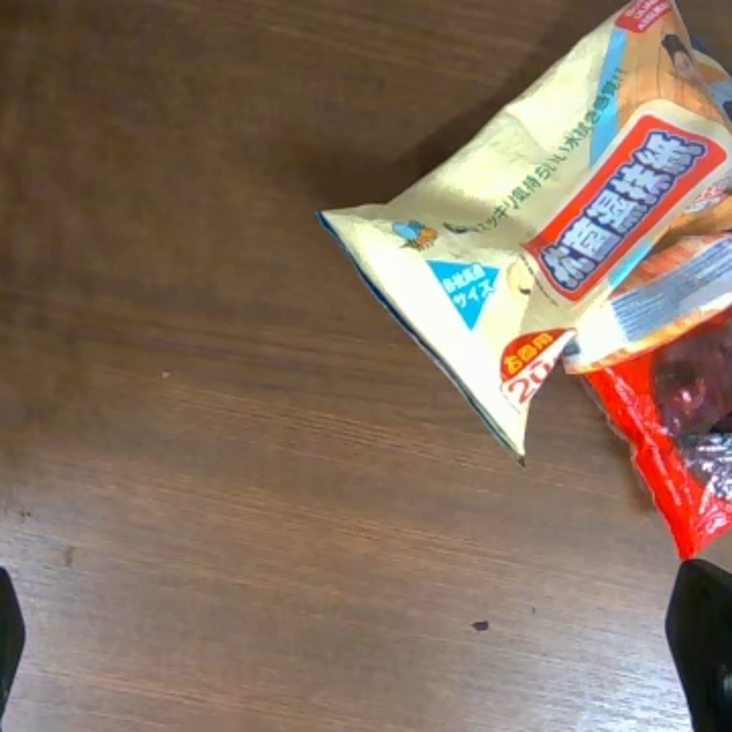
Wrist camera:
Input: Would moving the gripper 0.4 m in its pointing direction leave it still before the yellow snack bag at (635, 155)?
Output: no
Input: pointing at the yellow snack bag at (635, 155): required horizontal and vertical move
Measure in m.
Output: right 0.122 m; up 0.031 m
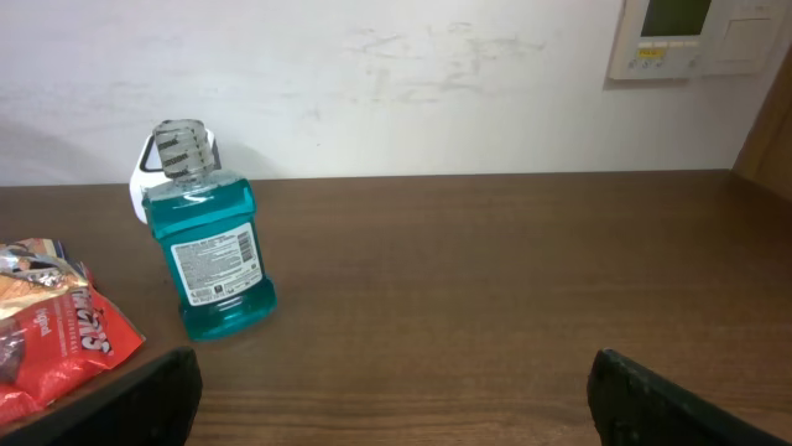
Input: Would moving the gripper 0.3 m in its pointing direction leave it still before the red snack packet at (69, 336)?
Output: no
